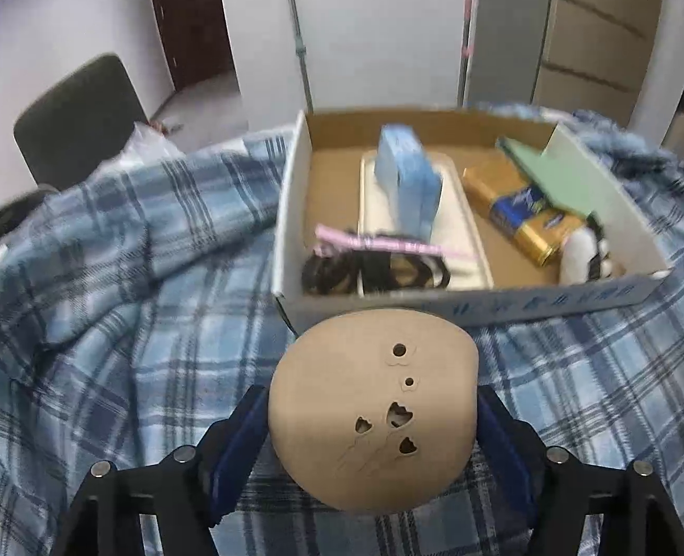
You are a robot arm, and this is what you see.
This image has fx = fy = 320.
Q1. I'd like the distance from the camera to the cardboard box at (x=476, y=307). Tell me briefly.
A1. 13.6 cm or so.

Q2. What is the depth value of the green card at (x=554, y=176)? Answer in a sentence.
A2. That's 21.0 cm.

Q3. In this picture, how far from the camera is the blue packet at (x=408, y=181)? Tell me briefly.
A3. Roughly 15.9 cm from the viewpoint.

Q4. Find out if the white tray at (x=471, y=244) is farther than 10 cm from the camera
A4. Yep.

